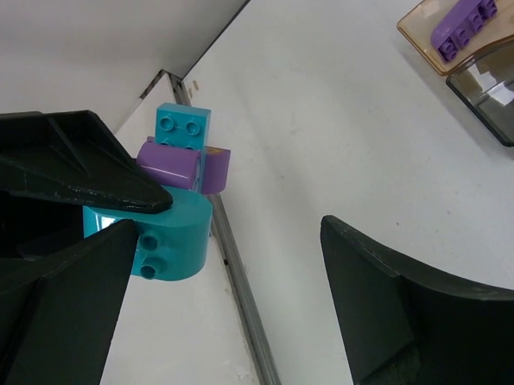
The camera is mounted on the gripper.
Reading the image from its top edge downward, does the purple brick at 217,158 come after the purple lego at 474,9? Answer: yes
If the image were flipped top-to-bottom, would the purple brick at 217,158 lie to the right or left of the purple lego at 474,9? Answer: left
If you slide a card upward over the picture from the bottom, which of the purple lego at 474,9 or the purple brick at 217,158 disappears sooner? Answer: the purple brick
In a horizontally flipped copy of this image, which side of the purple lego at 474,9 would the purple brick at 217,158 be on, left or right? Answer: right
